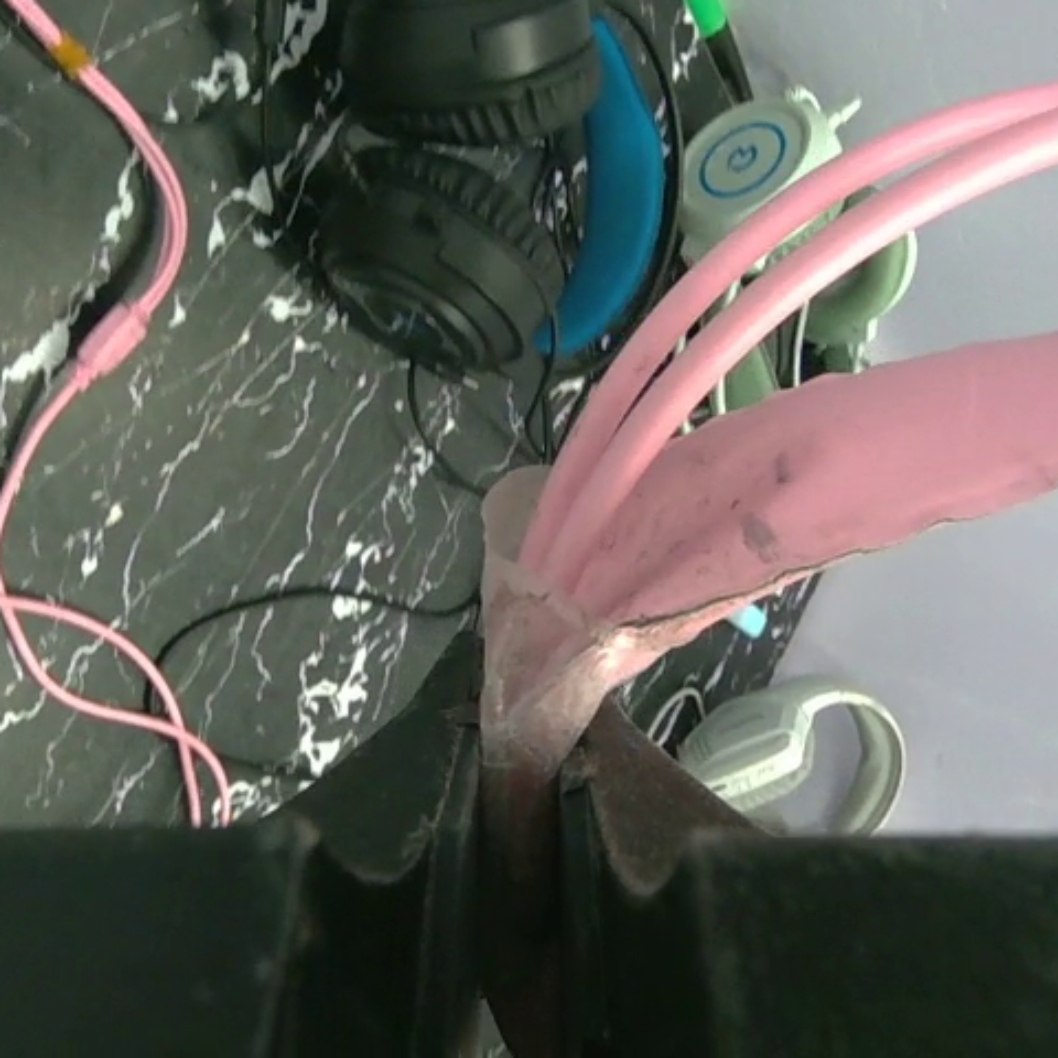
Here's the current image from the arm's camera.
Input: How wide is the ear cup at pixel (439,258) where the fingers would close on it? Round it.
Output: 9 cm, roughly.
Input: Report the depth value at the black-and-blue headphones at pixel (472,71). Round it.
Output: It's 33 cm away.
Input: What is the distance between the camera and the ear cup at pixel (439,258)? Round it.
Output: The camera is 35 cm from the ear cup at pixel (439,258).
